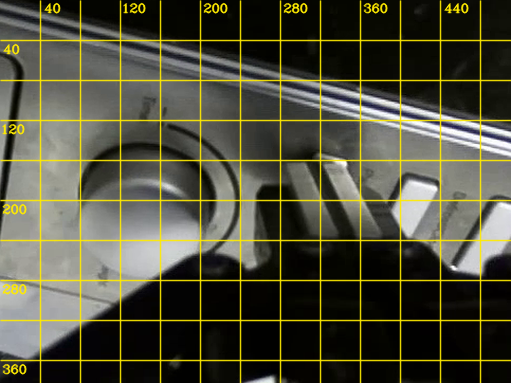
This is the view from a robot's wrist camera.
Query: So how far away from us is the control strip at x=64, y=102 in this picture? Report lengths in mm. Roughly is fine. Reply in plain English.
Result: I'd estimate 171 mm.
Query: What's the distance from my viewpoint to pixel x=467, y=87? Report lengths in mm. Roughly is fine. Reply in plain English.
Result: The camera is 169 mm from pixel x=467, y=87.
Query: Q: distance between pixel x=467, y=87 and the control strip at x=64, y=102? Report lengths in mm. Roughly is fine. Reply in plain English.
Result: Looks like 88 mm.
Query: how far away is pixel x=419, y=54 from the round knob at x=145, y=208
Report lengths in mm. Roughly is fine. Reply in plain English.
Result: Estimated: 69 mm.
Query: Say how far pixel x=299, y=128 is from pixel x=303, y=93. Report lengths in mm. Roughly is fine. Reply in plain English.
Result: ~9 mm
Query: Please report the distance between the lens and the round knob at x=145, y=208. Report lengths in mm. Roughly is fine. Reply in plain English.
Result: The depth is 176 mm.
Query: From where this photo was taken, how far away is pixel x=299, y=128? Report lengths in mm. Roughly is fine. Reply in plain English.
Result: Roughly 174 mm from the viewpoint.
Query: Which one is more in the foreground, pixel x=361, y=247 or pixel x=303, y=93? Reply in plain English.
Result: Looks like pixel x=361, y=247.
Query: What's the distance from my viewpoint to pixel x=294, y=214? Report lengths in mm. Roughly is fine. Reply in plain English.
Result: Pixel x=294, y=214 sits about 150 mm away.
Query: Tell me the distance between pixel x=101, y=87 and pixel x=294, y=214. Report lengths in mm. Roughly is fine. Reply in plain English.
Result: About 53 mm, straight-line.
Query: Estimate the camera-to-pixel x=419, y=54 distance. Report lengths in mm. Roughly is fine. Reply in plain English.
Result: The camera is 164 mm from pixel x=419, y=54.
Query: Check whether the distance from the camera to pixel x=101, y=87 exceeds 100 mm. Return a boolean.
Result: true
